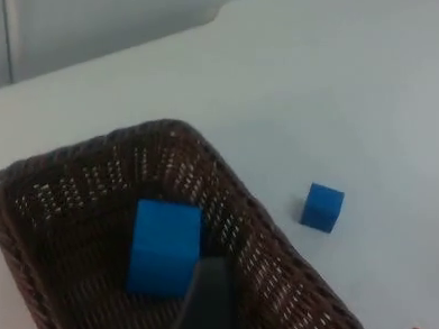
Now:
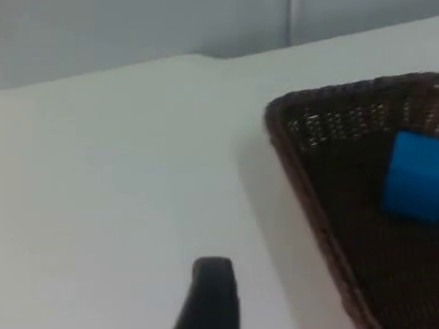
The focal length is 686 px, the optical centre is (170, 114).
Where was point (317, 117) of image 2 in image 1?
[48, 187]
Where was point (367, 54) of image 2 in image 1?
[99, 88]
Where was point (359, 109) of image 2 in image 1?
[95, 169]
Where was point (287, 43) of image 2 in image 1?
[11, 77]
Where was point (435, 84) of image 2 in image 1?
[171, 133]
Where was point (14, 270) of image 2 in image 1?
out of view
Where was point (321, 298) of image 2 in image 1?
out of view
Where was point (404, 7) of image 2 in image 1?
[133, 28]
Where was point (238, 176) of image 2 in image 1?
out of view
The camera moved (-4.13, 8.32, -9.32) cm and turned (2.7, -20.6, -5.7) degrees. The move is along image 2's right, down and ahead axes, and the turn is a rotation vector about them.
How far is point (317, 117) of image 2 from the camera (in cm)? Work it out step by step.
Same point in image 1: (48, 187)
Lens distortion: small
With the camera's turn undone = (48, 187) rotated by (-2.7, 20.6, 5.7) degrees = (289, 220)
Parallax in y = 220 - 117 = 103 px
Pixels from centre = 220 - 114 = 106 px
Depth = (focal length × move down - pixels from centre × move ahead) / parallax = (686 × 8.32 - 106 × (-9.32)) / 103 = (5707.52 - (-987.92)) / 103 = 6695.44 / 103 = 65.0 cm
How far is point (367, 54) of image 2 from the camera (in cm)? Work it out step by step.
Same point in image 1: (99, 88)
Lens distortion: small
With the camera's turn undone = (99, 88) rotated by (-2.7, 20.6, 5.7) degrees = (351, 126)
Parallax in y = 126 - 54 = 72 px
Pixels from centre = 126 - 114 = 12 px
Depth = (focal length × move down - pixels from centre × move ahead) / parallax = (686 × 8.32 - 12 × (-9.32)) / 72 = (5707.52 - (-111.84)) / 72 = 5819.36 / 72 = 80.8 cm
